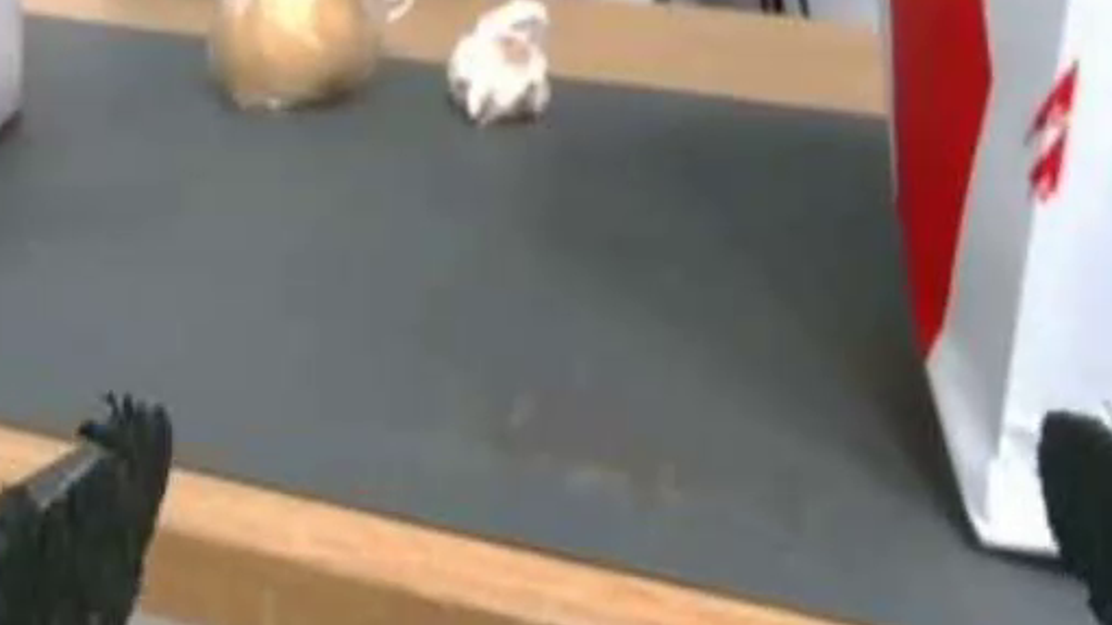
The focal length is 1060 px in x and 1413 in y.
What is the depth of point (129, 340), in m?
0.361
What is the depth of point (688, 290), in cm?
40.1
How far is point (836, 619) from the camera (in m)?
0.257
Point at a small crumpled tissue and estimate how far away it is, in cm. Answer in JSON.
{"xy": [499, 68], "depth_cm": 55.3}
